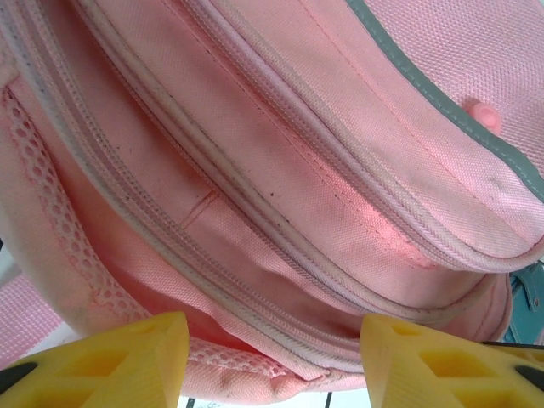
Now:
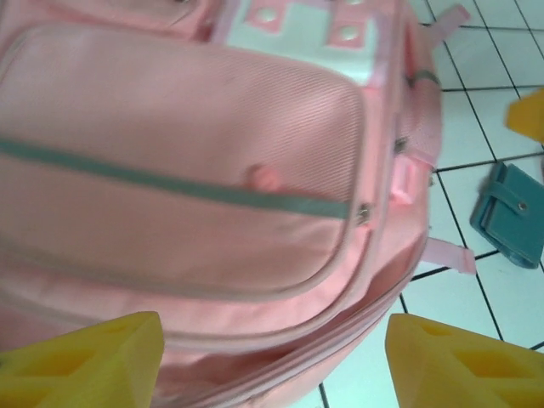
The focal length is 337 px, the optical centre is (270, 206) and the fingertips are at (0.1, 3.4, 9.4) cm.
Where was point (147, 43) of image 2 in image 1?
out of view
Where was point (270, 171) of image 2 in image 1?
[494, 114]
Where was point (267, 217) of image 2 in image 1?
[483, 157]
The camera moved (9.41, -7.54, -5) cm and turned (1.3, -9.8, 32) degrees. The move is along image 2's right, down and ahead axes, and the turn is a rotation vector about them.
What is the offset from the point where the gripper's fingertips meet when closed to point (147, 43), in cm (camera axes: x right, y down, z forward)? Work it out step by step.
Match in image 1: out of view, so can't triangulate
Estimated depth ~ 21.0 cm
Right of the camera = (x - centre x) * depth / focal length = (147 - 270) * 21.0 / 337 = -7.7 cm
Down from the camera = (y - centre y) * depth / focal length = (43 - 206) * 21.0 / 337 = -10.2 cm
From the fingertips = (right, down, depth) - fingertips = (-7.7, -10.2, 21.0) - (0.1, 3.4, 9.4) = (-7.8, -13.6, 11.6) cm
If I closed now, would that point be between the fingertips? no
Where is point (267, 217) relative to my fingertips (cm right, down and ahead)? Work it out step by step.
Match in image 1: (483, 157)
Lens distortion: small
Corrected for the turn = (483, 157) rotated by (-1.3, 9.8, -32) degrees = (502, 25)
Disparity in x = 502 - 267 = 235 px
Pixels from centre = 502 - 270 = 232 px
Depth = (focal length * move right - pixels from centre * move ahead) / disparity = (337 * 9.41 - 232 * (-5)) / 235 = (3171.17 - (-1160)) / 235 = 4331.17 / 235 = 18.4 cm
Right of the camera = (x - centre x) * depth / focal length = (267 - 270) * 18.4 / 337 = -0.2 cm
Down from the camera = (y - centre y) * depth / focal length = (217 - 206) * 18.4 / 337 = 0.6 cm
From the fingertips = (right, down, depth) - fingertips = (-0.2, 0.6, 18.4) - (0.1, 3.4, 9.4) = (-0.3, -2.8, 9.0) cm
If I closed now, would that point be between the fingertips? no
